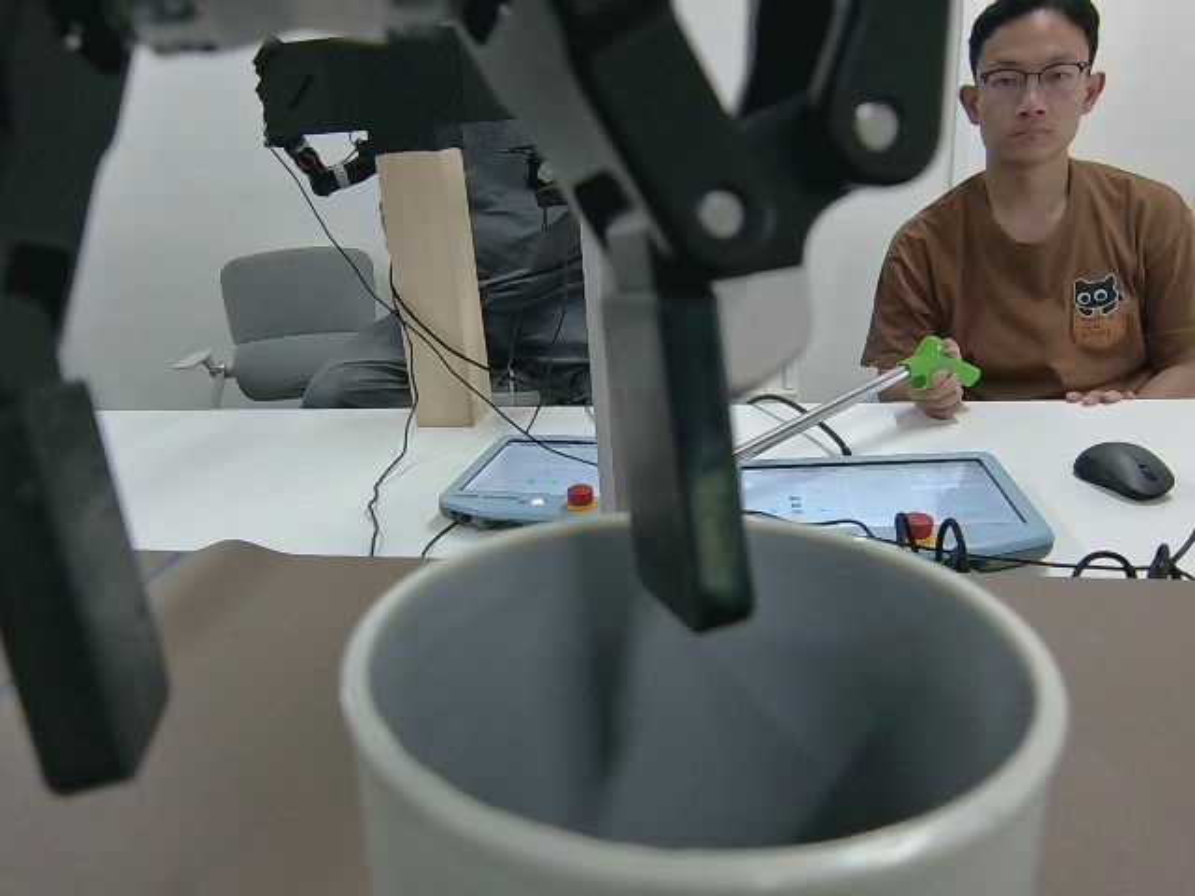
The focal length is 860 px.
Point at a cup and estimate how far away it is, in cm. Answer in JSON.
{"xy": [856, 738], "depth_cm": 13.6}
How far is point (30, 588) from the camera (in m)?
0.08
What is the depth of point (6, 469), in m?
0.08
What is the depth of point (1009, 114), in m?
1.28
